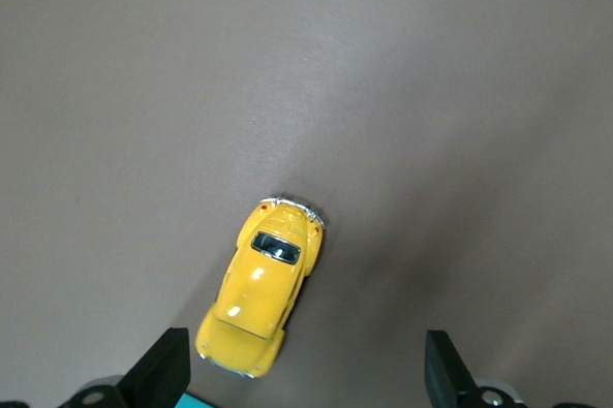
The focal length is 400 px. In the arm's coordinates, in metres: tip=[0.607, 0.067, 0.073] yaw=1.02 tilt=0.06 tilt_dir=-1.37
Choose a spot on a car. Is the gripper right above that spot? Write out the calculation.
Car: at (240, 338)
Where the gripper would land: (322, 274)
Gap right in the picture ≈ -0.044 m
Gap up in the picture ≈ -0.027 m
Picture right, in the arm's axes = (cos(yaw), sin(yaw)) = (cos(1.02), sin(1.02)) = (0.523, 0.852)
Picture up, in the arm's axes = (-sin(yaw), cos(yaw)) = (-0.852, 0.523)
Move = gap right × picture right + gap up × picture up = -0.044 × (0.523, 0.852) + (-0.027) × (-0.852, 0.523) = (0.000, -0.052) m
Target = tip + move = (0.607, 0.067) + (0.000, -0.052) = (0.607, 0.015) m
Distance to move = √(0.000² + (-0.052)²) = 0.052 m
Lined up (within 0.02 m)? 0.052 ≥ 0.02, so no
